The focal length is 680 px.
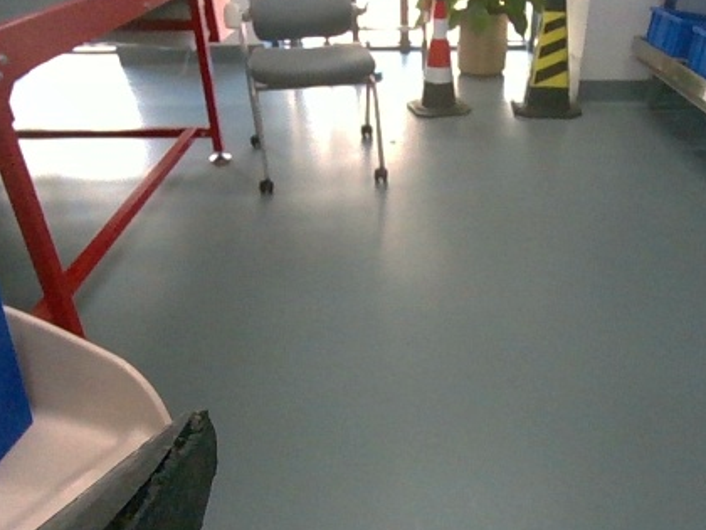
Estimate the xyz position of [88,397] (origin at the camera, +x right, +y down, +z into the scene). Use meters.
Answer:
(-0.104, 0.053, 0.275)

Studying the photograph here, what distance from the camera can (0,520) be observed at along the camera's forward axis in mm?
238

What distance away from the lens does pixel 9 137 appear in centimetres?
147.8

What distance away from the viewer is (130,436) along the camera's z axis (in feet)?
0.88

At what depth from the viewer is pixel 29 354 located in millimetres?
280

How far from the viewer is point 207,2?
2912 millimetres

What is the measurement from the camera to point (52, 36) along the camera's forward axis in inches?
64.42

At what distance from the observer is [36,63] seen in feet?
5.14

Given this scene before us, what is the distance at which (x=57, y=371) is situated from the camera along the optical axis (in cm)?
27.8

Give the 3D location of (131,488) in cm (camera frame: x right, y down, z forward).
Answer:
(-2.6, 2.7, 8.2)

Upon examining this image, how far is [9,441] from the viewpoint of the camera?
0.875ft

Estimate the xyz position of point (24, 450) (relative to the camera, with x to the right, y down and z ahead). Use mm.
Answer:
(-124, 71, 267)
